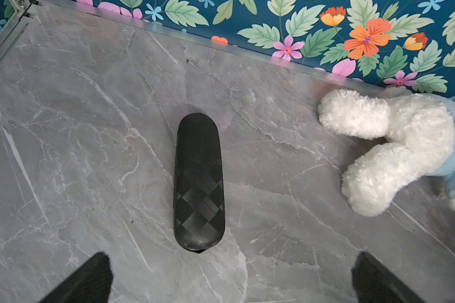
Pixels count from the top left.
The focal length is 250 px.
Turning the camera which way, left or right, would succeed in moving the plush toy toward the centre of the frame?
right
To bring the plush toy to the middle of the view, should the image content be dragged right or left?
left
